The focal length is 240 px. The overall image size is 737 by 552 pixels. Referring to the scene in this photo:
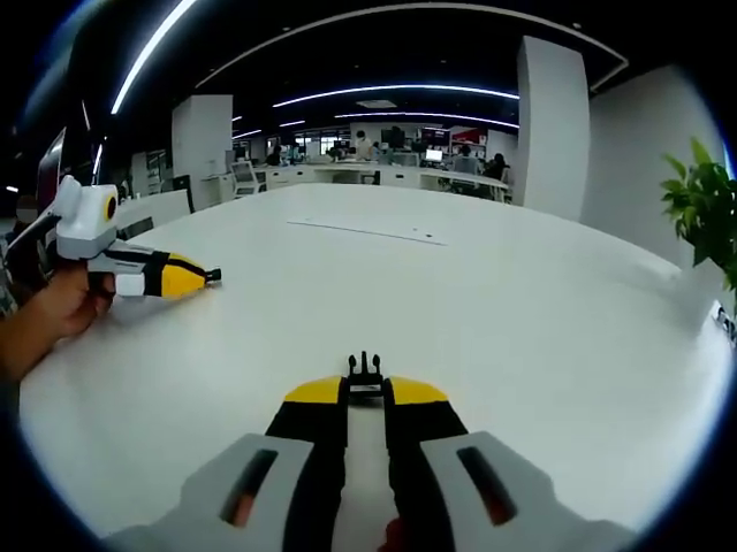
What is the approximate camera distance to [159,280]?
16.9 cm

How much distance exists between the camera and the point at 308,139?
195.37 inches

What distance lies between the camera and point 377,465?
0.090m

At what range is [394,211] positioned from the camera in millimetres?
555

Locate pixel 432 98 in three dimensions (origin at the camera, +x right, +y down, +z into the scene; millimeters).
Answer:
(1365, -3710, 3985)

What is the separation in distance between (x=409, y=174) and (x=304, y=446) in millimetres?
2386

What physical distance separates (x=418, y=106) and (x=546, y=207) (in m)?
3.952

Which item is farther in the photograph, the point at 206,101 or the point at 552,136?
the point at 206,101

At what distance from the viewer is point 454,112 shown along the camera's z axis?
13.572 feet

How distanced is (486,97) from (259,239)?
199.84 inches

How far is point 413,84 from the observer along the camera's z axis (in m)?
3.400

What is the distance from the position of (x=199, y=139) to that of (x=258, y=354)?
4928mm

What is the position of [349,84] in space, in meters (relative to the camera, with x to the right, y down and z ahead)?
(-0.347, -3.754, 3.703)

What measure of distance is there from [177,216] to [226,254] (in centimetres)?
199.5

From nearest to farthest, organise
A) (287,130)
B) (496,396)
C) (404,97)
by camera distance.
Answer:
(496,396) → (404,97) → (287,130)

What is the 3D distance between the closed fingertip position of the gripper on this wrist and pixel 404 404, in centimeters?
4.3

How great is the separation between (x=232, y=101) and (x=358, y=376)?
5.498 meters

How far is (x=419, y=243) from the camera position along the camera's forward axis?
36.1 cm

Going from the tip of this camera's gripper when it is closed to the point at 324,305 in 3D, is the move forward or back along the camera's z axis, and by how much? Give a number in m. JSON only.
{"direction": "forward", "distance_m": 0.083}

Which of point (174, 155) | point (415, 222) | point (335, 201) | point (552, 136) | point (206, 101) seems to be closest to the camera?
point (415, 222)

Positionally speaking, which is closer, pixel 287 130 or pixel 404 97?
pixel 404 97

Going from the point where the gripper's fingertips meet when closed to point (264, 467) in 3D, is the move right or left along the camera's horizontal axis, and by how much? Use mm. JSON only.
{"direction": "left", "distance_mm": 38}

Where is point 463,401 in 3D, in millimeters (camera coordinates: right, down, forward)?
(57, 75, 122)

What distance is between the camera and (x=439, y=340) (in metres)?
0.172

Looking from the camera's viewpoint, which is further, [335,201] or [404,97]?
[404,97]

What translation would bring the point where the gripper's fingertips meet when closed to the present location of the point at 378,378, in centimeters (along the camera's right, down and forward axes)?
(-0.5, 0.3, 0.2)

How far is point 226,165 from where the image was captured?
3.203 m
